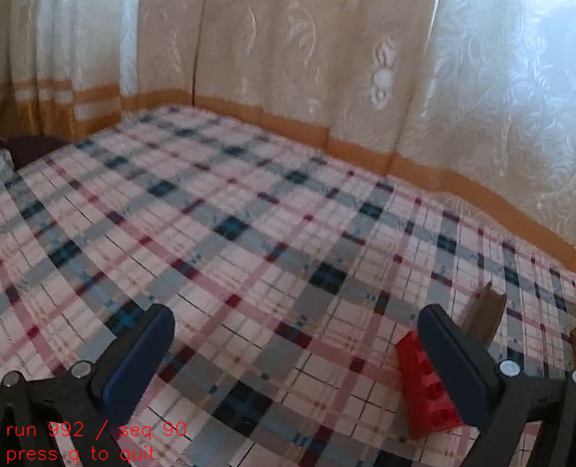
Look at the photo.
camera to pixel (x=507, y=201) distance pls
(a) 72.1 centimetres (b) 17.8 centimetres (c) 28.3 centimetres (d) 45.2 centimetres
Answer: c
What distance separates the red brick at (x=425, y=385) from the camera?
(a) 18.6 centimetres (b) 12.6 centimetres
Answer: b
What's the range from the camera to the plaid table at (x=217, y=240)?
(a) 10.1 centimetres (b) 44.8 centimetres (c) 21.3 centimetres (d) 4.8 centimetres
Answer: c
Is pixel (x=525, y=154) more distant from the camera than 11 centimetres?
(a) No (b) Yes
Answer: b
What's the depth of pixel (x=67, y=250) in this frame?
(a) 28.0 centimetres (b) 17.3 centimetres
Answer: b
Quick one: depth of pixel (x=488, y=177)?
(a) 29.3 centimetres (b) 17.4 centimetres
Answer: a
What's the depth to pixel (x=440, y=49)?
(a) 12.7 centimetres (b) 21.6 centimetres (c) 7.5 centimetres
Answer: b
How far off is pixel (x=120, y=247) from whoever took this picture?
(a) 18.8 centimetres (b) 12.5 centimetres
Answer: a
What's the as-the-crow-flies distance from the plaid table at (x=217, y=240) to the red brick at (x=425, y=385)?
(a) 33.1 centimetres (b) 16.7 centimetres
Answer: b
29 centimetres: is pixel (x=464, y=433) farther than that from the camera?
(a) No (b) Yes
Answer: a
